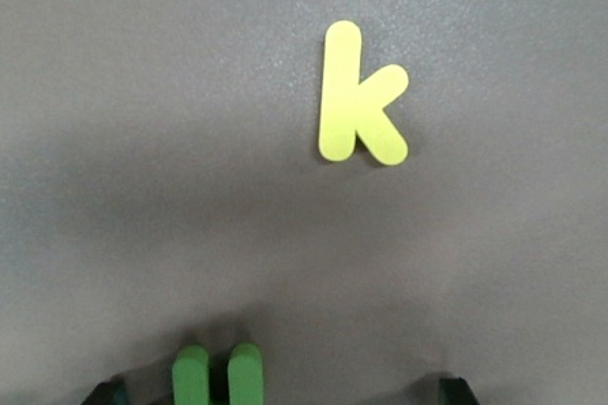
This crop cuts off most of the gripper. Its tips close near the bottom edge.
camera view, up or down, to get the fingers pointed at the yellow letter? Up
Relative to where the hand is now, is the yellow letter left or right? Right
